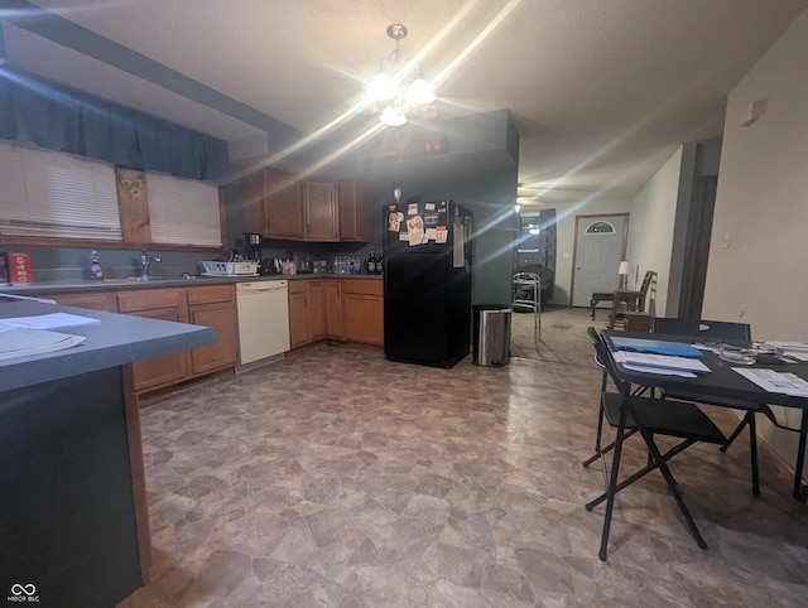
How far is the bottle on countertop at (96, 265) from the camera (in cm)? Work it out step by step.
Opposite edges: (94, 250), (97, 280)
Real size ≈ 23.7 cm
Size in the image = √((97 - 94)² + (280 - 250)²) = 30 px
Focal length ≈ 340 px
Distance = focal length × real size / size in the image = 340 × 23.7 / 30 = 268.6 cm
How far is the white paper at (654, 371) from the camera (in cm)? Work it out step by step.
Opposite edges: (622, 366), (696, 376)
Real size ≈ 25.1 cm
Size in the image = √((696 - 622)² + (376 - 366)²) = 75 px
Distance = focal length × real size / size in the image = 340 × 25.1 / 75 = 113.8 cm
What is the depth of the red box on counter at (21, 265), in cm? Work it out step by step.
Opposite edges: (20, 251), (20, 283)
Real size ≈ 21.4 cm
Size in the image = 283 - 251 = 32 px
Distance = focal length × real size / size in the image = 340 × 21.4 / 32 = 227.4 cm
